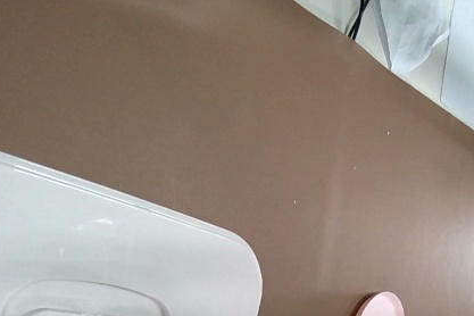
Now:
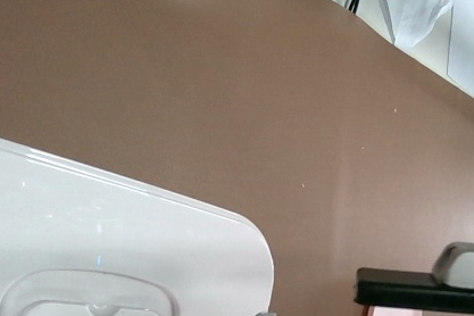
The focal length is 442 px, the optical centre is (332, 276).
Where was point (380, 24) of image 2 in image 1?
[377, 50]
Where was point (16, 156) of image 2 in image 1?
[26, 173]
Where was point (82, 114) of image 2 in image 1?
[86, 126]
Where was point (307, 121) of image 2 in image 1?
[302, 140]
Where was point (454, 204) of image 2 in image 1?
[441, 224]
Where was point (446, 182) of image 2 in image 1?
[434, 203]
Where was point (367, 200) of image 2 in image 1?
[357, 218]
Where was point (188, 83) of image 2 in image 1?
[189, 101]
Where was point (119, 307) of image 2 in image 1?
out of view
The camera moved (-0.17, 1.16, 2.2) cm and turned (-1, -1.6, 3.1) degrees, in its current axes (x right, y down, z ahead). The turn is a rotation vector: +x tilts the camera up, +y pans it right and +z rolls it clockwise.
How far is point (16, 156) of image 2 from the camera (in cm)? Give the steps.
Same point in image 1: (26, 173)
Lens distortion: small
With the camera's turn undone = (26, 173) rotated by (1, 1.6, -3.1) degrees = (38, 183)
Parallax in y = 183 - 156 = 27 px
Pixels from centre = 183 - 276 = -93 px
Depth = (focal length · move down - pixels from centre · move ahead) / parallax = (442 · 1.16 - (-93) · 2.2) / 27 = (512.72 - (-204.6)) / 27 = 717.32 / 27 = 26.6 cm
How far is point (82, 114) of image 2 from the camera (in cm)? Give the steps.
Same point in image 1: (86, 126)
Lens distortion: small
With the camera's turn undone = (86, 126) rotated by (1, 1.6, -3.1) degrees = (93, 133)
Parallax in y = 133 - 114 = 19 px
Pixels from centre = 133 - 276 = -143 px
Depth = (focal length · move down - pixels from centre · move ahead) / parallax = (442 · 1.16 - (-143) · 2.2) / 19 = (512.72 - (-314.6)) / 19 = 827.32 / 19 = 43.5 cm
